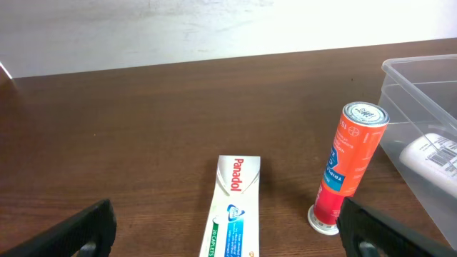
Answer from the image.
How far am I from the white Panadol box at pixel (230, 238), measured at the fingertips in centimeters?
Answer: Approx. 12.5 cm
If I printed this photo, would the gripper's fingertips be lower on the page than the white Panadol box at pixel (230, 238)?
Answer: No
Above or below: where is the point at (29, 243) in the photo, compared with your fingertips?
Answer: Below
